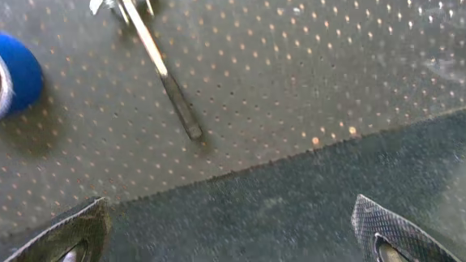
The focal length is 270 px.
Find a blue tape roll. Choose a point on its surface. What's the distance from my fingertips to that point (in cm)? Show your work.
Where the fingertips would meet: pixel (231, 200), depth ≈ 9.9 cm
Blue tape roll: pixel (11, 56), depth ≈ 25.5 cm
Forward = object depth - fingertip depth = 25.5 - 9.9 = 15.6 cm
Right of the fingertips ≈ -21.3 cm
Down from the fingertips ≈ -9.1 cm
Total distance = √(forward² + right² + down²) = √(15.6² + (-21.3)² + (-9.1)²) = 27.9 cm
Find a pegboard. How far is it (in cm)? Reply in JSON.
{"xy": [318, 56], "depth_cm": 31.5}
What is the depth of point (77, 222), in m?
0.077
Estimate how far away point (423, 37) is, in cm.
31.9
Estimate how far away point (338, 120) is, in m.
0.342
